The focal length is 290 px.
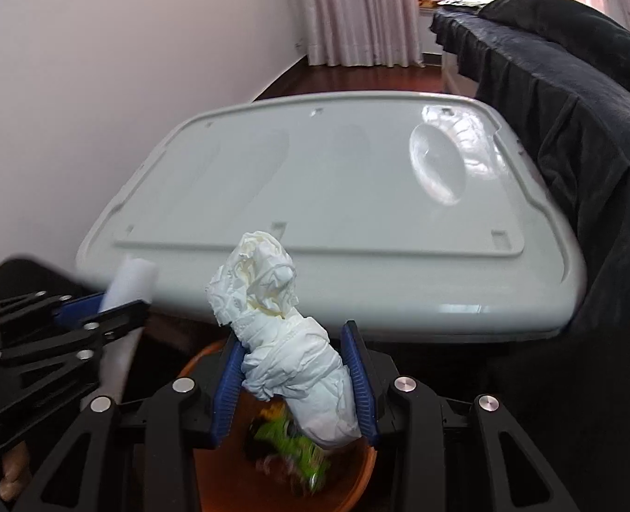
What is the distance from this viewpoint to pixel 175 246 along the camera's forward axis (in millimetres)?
297

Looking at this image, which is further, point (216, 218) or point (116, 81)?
point (116, 81)

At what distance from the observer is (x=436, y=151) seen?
340 millimetres

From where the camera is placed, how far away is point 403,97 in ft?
1.48

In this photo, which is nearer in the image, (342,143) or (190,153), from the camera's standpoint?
(342,143)

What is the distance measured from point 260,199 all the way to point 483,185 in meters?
0.27

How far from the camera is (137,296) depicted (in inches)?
6.36

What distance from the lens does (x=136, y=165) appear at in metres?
0.71

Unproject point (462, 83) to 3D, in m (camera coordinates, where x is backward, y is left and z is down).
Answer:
(-0.842, -0.573, -0.656)

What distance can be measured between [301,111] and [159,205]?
296mm

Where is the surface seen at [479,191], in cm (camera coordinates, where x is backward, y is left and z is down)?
(-28.2, -18.9, -7.4)

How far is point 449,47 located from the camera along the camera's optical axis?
2.384ft

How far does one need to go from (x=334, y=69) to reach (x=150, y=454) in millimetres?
2223

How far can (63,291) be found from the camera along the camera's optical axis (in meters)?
0.22

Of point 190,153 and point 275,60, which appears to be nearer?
point 190,153

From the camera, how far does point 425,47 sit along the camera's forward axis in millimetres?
1534

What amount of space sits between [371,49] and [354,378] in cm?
213.8
